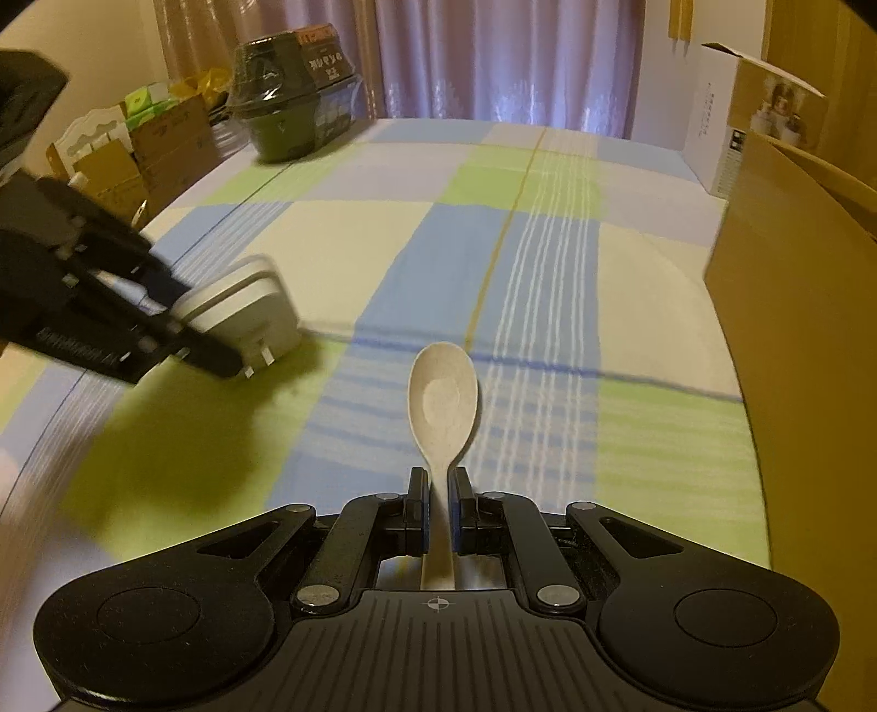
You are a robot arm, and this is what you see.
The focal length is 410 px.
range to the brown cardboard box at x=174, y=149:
86.4 centimeters
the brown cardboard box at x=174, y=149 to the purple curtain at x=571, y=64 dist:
124.2 centimeters
